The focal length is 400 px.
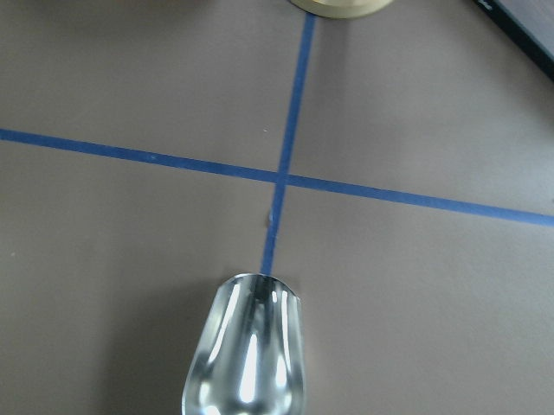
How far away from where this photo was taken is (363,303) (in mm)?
365

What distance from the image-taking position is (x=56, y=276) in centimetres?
35.6

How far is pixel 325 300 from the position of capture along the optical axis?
14.31 inches

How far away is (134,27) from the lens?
370 millimetres

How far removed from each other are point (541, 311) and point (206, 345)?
308 millimetres

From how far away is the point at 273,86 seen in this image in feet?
1.219

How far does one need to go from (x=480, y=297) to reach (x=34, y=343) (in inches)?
15.94

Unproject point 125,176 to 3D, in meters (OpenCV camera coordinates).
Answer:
(-0.139, -0.027, 0.363)

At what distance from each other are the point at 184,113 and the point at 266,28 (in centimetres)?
11.1

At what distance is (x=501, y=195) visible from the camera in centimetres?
37.4

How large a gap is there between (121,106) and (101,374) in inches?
9.49

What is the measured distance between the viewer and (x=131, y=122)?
1.198ft

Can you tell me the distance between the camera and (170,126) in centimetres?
36.6

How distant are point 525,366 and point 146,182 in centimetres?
38.7

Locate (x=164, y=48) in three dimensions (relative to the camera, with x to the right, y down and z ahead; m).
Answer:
(-0.105, -0.146, 0.370)

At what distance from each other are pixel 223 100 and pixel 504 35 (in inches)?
10.84

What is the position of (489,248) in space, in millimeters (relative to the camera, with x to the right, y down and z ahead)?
(196, 39, 372)

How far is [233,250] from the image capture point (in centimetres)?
36.3
